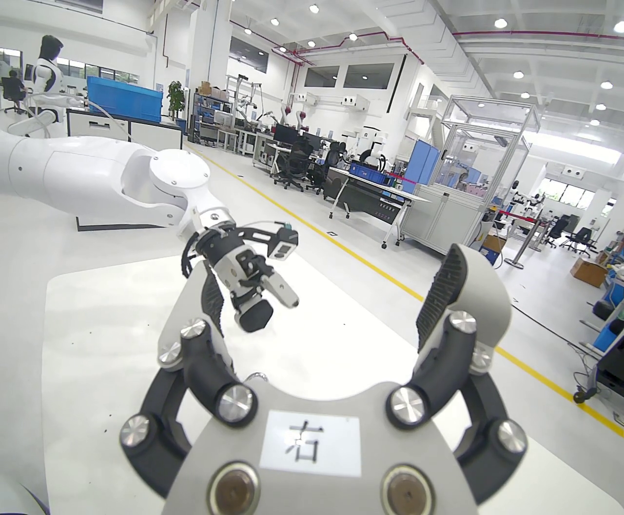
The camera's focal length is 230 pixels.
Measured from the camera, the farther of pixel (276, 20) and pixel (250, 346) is pixel (276, 20).
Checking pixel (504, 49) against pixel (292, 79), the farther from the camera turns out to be pixel (292, 79).
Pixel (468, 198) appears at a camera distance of 2.84 metres.
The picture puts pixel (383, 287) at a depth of 2.14 metres.
